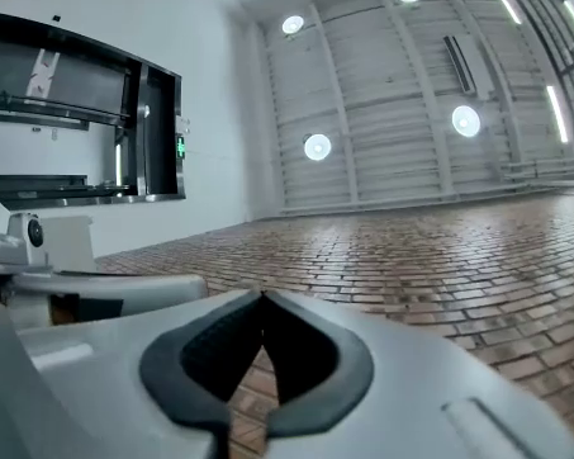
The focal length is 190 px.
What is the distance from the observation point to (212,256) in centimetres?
141.9

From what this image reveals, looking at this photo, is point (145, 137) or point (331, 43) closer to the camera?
point (145, 137)

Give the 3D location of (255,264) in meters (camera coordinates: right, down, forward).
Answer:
(-0.196, 0.222, 1.200)

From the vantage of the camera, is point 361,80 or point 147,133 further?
point 361,80

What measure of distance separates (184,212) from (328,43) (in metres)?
4.917

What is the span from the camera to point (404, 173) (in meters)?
3.456

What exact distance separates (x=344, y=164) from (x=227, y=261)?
11.146ft

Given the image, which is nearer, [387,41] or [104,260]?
[104,260]

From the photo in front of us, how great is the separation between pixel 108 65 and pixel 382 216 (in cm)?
423.2

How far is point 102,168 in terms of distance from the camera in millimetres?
1517

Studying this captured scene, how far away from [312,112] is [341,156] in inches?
49.14

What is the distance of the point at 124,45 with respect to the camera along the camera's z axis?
1.239 metres

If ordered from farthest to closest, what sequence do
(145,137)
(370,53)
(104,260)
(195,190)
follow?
(370,53), (195,190), (145,137), (104,260)

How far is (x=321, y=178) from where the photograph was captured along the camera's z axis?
4.072m

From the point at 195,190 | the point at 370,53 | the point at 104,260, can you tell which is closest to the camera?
the point at 104,260

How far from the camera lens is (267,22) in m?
3.606

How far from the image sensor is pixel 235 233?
2380 mm

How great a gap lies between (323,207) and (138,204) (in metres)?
3.346

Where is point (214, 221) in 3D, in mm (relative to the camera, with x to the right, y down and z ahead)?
(-1155, -113, 2938)

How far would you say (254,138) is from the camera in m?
3.947

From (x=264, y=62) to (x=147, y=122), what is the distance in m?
3.794

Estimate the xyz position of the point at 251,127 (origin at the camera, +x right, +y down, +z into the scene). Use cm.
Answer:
(-77.0, -228.4, 384.7)

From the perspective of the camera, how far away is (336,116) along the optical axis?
3653 millimetres
